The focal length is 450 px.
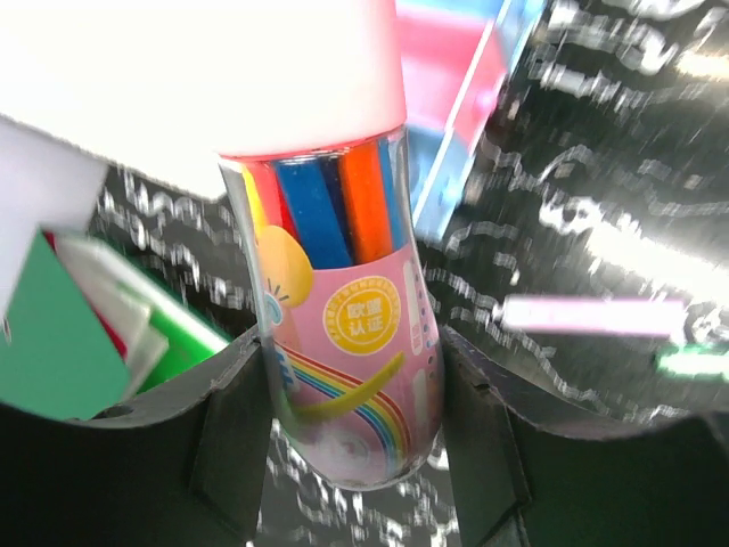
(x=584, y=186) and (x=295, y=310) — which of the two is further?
(x=584, y=186)

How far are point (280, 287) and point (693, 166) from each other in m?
0.339

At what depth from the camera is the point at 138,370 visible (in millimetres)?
502

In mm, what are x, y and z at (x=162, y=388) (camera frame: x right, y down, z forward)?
(-42, 23, 91)

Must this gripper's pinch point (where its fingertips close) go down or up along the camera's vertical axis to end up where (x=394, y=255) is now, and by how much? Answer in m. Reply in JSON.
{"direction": "up", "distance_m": 0.024}

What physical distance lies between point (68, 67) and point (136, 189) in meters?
0.169

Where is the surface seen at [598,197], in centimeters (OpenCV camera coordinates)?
(17.6, -6.1, 33.4)

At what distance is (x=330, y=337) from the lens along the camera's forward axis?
0.098 metres

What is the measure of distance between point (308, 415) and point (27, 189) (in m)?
0.551

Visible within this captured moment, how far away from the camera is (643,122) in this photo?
325mm

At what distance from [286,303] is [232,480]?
38 millimetres

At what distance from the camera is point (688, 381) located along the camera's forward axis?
0.306 m

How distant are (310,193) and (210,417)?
0.147ft

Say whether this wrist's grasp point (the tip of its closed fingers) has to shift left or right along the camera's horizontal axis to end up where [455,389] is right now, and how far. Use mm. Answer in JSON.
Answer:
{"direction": "right", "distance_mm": 26}

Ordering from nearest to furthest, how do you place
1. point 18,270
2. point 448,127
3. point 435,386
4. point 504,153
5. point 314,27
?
point 314,27
point 435,386
point 448,127
point 504,153
point 18,270

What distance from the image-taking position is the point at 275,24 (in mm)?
71

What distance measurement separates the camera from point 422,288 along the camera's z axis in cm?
11.4

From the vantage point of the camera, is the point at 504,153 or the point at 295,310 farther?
the point at 504,153

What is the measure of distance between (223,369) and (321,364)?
0.073 ft

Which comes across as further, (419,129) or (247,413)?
(419,129)

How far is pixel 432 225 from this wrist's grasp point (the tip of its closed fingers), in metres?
0.212

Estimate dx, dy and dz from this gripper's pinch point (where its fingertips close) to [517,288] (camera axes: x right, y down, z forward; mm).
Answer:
(123, -10, 206)

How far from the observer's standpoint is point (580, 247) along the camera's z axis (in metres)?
0.338

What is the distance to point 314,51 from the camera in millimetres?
74

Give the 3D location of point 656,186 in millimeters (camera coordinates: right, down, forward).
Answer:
(211, -66, 319)

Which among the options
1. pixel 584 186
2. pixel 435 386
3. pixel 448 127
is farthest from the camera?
pixel 584 186

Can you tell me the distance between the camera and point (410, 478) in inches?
15.12
